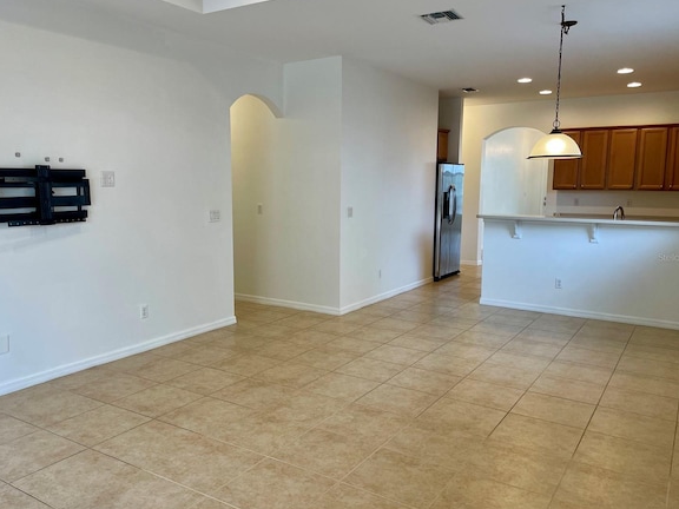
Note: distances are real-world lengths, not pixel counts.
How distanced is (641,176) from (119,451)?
7.29 meters

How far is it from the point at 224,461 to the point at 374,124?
4.29 m

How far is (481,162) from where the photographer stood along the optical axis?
8668 mm

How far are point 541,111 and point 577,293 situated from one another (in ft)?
11.6

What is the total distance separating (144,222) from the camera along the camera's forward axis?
4244 mm

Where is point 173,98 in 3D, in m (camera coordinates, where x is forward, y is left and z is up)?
(4.42, 1.41, 1.33)

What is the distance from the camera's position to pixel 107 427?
2985 millimetres

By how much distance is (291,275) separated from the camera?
589 cm

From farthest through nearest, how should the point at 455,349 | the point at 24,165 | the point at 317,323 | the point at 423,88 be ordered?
the point at 423,88, the point at 317,323, the point at 455,349, the point at 24,165

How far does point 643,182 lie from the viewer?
7.27m

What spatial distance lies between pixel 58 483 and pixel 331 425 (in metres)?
1.42

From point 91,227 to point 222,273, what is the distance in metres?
1.47

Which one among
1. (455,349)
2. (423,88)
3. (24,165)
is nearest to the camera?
(24,165)

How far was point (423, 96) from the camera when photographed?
6961mm

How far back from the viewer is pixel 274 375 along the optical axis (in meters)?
3.84

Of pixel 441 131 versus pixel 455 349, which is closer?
pixel 455 349

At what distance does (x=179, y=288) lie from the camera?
4.64m

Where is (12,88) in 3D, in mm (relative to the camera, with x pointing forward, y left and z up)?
(3327, 2116, 1071)

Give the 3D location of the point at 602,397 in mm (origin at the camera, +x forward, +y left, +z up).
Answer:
(3522, -1751, -953)

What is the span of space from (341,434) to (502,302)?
3728mm

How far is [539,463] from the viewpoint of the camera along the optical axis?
265 cm

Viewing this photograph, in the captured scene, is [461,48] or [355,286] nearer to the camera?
[461,48]

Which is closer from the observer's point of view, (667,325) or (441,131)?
(667,325)
